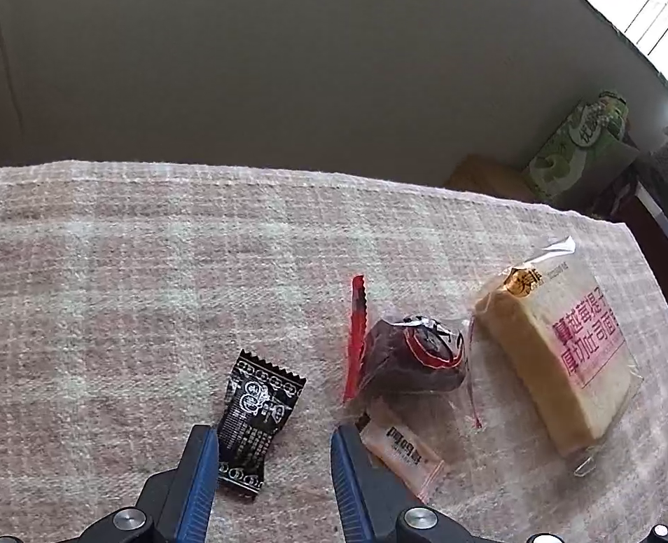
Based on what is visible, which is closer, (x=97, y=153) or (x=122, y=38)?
(x=122, y=38)

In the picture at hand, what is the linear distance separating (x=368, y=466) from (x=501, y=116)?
2.726 feet

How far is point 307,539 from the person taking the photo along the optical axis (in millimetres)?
138

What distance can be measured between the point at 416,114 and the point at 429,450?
66.0 cm

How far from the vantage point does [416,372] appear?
0.168 meters

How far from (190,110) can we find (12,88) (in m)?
0.264

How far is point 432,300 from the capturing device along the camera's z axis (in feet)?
0.755

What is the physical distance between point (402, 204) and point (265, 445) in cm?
17.3

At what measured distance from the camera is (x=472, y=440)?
191mm

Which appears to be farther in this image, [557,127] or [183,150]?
[557,127]

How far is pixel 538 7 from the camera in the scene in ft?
1.841

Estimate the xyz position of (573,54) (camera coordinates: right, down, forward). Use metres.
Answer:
(0.465, -0.422, 0.654)

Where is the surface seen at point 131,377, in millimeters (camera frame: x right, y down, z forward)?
(-76, 39, 147)

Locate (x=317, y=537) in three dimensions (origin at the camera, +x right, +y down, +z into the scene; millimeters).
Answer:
(-4, 99, 140)

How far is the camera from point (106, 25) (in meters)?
0.422

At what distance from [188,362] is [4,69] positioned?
0.534m

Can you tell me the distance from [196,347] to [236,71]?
0.502 meters

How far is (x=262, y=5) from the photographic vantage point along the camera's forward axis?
0.479 metres

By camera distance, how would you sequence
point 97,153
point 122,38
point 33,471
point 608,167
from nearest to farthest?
1. point 33,471
2. point 122,38
3. point 97,153
4. point 608,167

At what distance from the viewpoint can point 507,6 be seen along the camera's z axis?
55.6 cm

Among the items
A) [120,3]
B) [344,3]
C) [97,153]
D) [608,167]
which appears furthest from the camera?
[608,167]

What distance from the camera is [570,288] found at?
22.2cm

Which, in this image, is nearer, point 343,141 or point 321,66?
point 321,66
